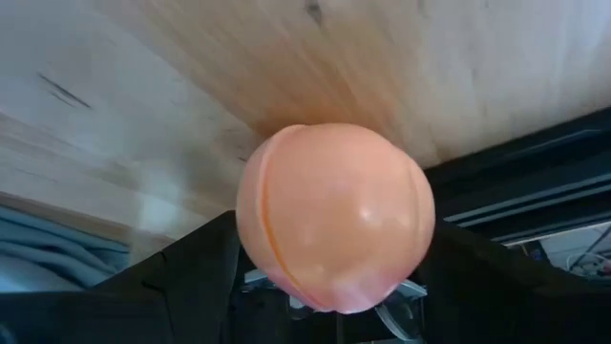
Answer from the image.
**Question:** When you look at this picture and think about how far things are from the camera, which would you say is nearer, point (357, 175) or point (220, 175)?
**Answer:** Point (357, 175).

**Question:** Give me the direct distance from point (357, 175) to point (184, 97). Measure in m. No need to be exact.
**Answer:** Approx. 0.05 meters.

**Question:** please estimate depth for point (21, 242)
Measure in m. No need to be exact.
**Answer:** Approx. 0.12 meters.

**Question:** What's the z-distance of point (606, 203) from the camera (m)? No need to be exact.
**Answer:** Approx. 0.13 meters.

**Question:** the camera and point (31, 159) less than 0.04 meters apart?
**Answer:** No.

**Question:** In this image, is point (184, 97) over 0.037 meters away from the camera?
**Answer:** Yes.

